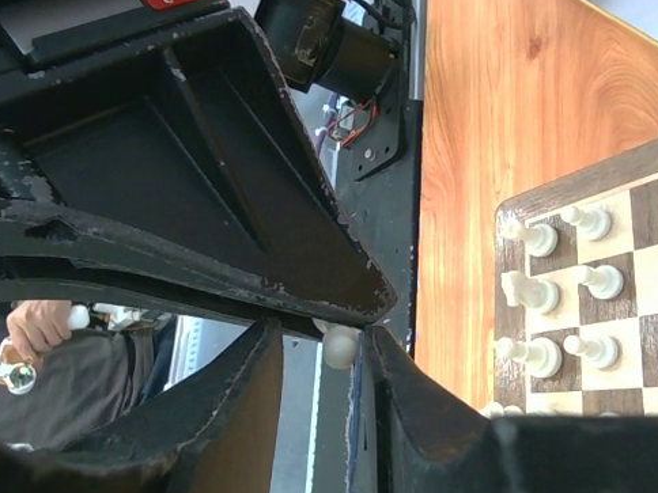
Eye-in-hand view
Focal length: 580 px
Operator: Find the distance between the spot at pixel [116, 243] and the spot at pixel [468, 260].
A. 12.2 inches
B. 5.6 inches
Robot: A
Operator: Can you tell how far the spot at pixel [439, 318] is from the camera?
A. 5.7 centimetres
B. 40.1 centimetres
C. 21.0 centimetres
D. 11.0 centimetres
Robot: B
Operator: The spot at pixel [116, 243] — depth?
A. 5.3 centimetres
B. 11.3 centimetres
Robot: B
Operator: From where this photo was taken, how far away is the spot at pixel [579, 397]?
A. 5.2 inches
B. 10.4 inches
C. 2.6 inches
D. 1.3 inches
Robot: B
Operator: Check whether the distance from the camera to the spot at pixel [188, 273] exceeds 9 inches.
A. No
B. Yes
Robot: A
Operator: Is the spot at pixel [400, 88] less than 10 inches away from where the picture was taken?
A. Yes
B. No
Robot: B
